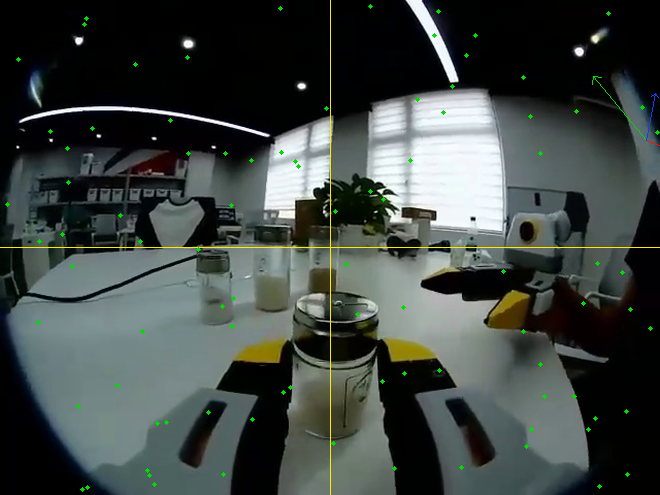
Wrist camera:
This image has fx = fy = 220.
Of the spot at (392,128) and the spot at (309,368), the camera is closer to the spot at (309,368).
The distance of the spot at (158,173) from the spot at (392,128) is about 4.55m.
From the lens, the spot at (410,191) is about 2.38m away.
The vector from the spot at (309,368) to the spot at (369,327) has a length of 0.04m.
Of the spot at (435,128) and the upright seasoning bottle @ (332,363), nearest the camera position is the upright seasoning bottle @ (332,363).
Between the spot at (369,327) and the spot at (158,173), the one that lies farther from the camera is the spot at (158,173).
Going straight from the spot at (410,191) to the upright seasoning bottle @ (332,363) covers 2.55m.
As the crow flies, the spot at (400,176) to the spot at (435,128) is 0.77m.
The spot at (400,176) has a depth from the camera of 2.45m.
